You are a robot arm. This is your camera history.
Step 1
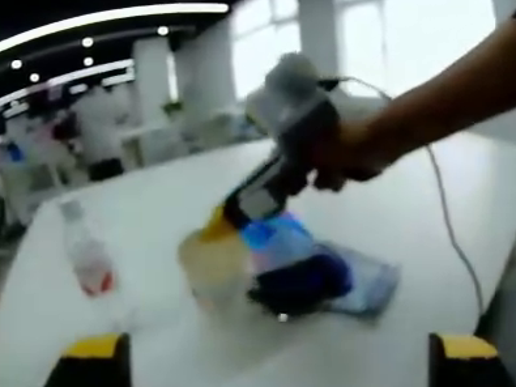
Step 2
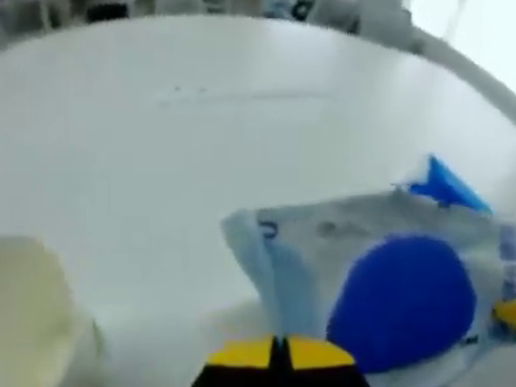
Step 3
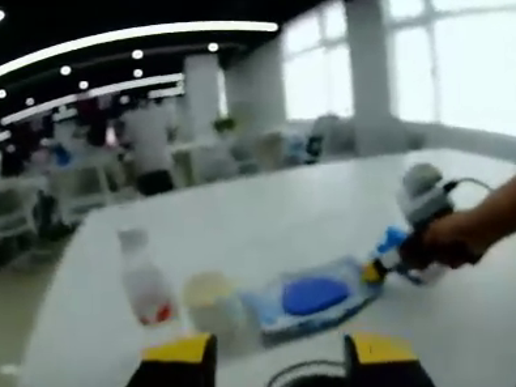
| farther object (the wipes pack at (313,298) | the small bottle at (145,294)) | The wipes pack. |
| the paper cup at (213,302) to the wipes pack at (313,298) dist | 15.5 centimetres. |
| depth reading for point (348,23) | 295.0 centimetres. |
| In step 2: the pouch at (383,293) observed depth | 12.2 centimetres. |
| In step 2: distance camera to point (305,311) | 11.5 centimetres. |
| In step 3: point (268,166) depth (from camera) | 343.3 centimetres. |
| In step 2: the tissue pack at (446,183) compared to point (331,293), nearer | Point (331,293). |
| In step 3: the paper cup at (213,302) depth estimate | 28.8 centimetres. |
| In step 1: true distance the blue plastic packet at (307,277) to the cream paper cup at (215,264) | 13.8 centimetres. |
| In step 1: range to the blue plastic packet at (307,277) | 33.5 centimetres. |
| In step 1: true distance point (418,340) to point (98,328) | 39.8 centimetres. |
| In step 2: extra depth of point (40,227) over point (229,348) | 7.6 centimetres. |
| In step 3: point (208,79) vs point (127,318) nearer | Point (127,318). |
